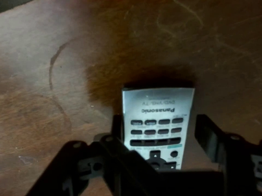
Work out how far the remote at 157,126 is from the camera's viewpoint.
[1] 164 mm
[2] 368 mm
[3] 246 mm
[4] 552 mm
1
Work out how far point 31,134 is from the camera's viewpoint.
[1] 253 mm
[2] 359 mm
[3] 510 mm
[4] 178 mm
4
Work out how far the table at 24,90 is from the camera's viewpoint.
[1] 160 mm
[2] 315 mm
1
